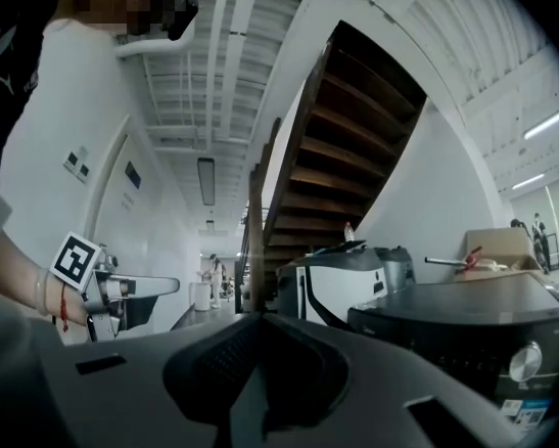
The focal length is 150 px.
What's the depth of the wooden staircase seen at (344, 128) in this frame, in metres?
1.207
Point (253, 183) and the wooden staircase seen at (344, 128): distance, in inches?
50.7
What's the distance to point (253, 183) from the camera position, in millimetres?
2068
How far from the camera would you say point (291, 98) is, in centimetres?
118.3
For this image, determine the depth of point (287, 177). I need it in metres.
1.336
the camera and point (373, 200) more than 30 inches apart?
yes
